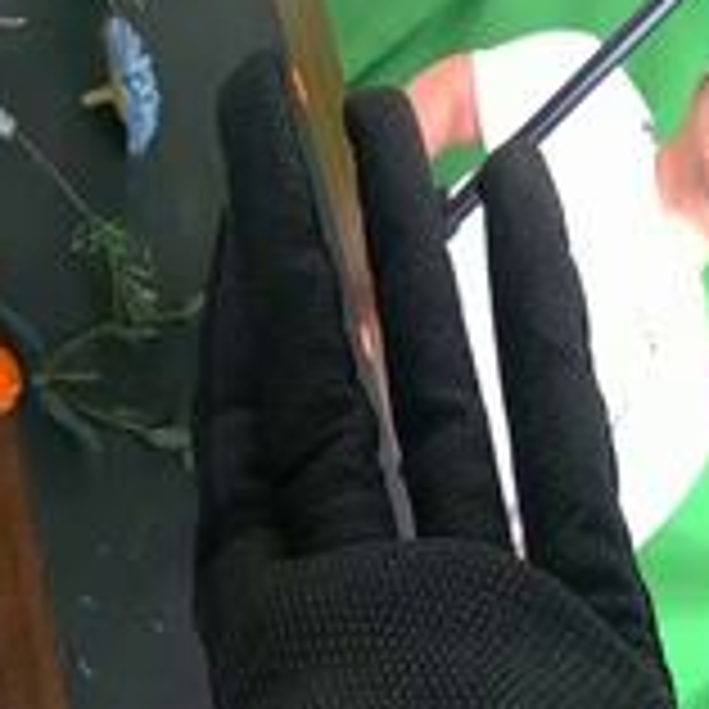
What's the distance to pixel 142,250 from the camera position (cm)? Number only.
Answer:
25.1
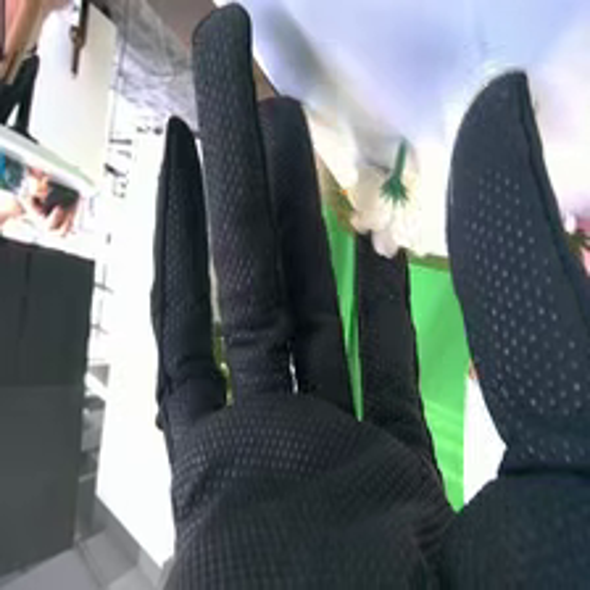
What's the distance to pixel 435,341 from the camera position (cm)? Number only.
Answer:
93.1
